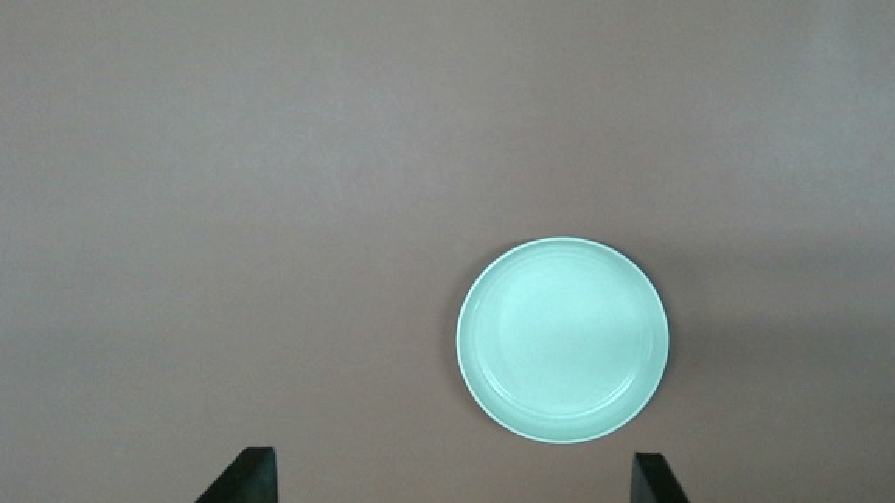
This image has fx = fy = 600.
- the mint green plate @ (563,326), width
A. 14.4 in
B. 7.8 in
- B
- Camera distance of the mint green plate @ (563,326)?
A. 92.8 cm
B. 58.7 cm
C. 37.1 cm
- B
